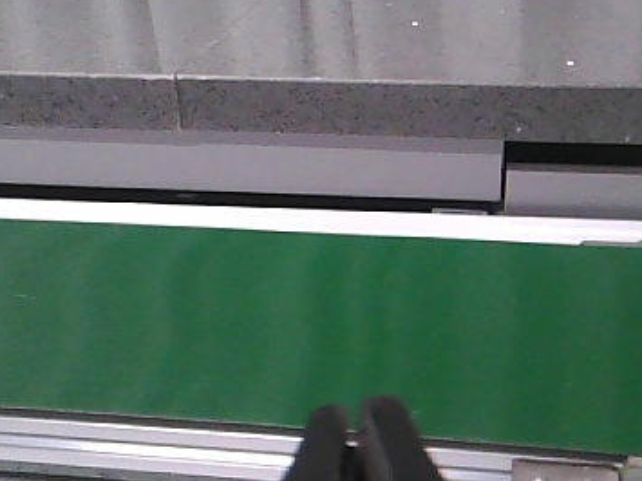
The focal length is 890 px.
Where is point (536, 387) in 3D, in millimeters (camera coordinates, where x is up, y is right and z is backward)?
(-53, 77, -318)

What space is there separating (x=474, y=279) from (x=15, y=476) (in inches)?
8.41

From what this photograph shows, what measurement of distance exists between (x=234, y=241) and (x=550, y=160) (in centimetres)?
26.8

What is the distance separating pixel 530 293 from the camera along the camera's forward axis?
376 mm

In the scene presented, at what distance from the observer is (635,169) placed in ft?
1.947

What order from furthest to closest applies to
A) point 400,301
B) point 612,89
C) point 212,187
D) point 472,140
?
point 212,187
point 472,140
point 612,89
point 400,301

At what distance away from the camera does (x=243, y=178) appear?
638 mm

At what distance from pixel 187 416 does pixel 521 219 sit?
1.170ft

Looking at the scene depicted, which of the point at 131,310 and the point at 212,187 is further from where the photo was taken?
the point at 212,187

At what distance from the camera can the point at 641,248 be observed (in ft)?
1.340

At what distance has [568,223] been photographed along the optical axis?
600 mm

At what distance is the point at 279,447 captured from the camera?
30.4 centimetres

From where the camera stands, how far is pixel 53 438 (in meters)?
0.318

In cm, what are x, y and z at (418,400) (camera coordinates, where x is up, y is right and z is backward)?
(-5.6, 3.4, -31.3)

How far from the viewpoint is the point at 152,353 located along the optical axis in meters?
0.346

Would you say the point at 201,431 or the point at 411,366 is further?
the point at 411,366

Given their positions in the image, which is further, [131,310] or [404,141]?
[404,141]

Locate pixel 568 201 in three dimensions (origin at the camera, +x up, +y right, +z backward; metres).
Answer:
(0.027, 0.171, -0.610)

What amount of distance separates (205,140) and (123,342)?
296 mm

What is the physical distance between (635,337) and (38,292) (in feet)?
0.820

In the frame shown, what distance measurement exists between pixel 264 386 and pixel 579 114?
329 millimetres

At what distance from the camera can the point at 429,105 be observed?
0.578 m

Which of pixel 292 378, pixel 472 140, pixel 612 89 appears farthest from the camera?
pixel 472 140
